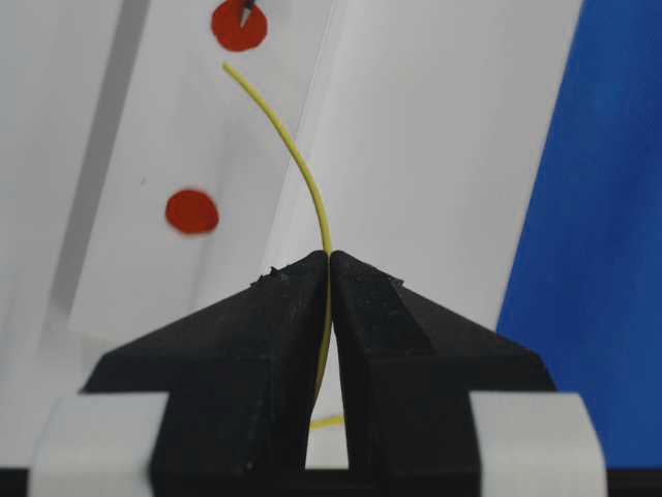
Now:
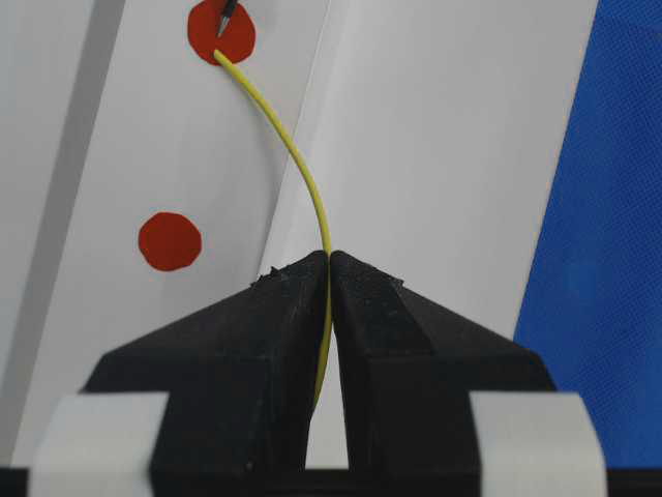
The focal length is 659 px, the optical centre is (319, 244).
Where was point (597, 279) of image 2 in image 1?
[616, 97]
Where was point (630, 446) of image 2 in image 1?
[647, 253]
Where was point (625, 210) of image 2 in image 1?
[641, 36]
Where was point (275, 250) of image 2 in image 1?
[329, 51]
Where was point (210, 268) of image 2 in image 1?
[274, 50]
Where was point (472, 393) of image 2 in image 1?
on the gripper
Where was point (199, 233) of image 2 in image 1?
[265, 18]
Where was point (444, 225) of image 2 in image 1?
[479, 38]
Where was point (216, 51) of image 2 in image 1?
out of view
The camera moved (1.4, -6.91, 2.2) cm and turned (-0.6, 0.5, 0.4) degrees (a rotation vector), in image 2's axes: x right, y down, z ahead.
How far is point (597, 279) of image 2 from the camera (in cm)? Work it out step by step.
Match in image 1: (616, 97)
Lens distortion: small
Corrected for the turn = (616, 97) rotated by (0.6, -0.5, -0.4) degrees = (609, 88)
Shift in y = 88 − 279 = -191 px
Pixels from centre = 88 − 244 = -156 px
Depth = (focal length × move down − pixels from centre × move ahead) ÷ shift = (659 × (-6.91) − (-156) × 2.2) ÷ (-191) = (-4553.69 − (-343.2)) ÷ (-191) = -4210.49 ÷ (-191) = 22.0 cm
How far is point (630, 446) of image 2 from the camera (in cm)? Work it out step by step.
Match in image 1: (647, 253)
Lens distortion: small
Corrected for the turn = (647, 253) rotated by (0.6, -0.5, -0.4) degrees = (640, 244)
Shift in y = 244 − 446 = -202 px
Pixels from centre = 244 − 244 = 0 px
Depth = (focal length × move down − pixels from centre × move ahead) ÷ shift = (659 × (-6.91) − 0 × 2.2) ÷ (-202) = (-4553.69 − 0) ÷ (-202) = -4553.69 ÷ (-202) = 22.5 cm
